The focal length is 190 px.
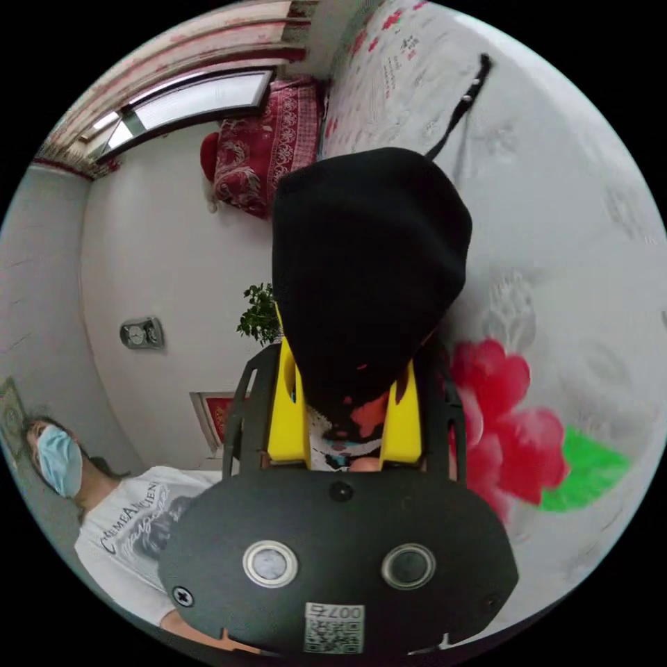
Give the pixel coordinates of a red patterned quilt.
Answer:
(260, 153)

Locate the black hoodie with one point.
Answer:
(369, 271)

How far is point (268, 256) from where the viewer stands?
4.253 ft

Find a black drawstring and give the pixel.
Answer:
(462, 108)

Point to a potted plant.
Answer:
[260,316]
